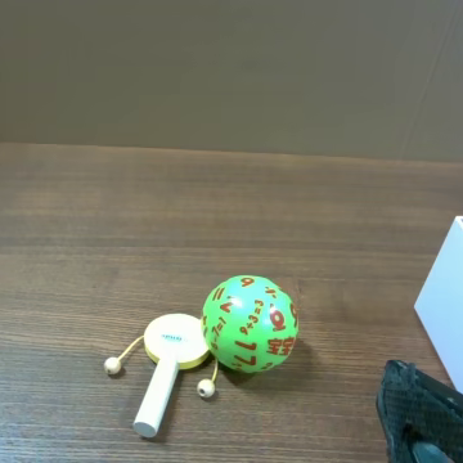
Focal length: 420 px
How far is the fingertip position from the green ball?
A) 38 mm
B) 18 mm
C) 82 mm
D) 174 mm
D
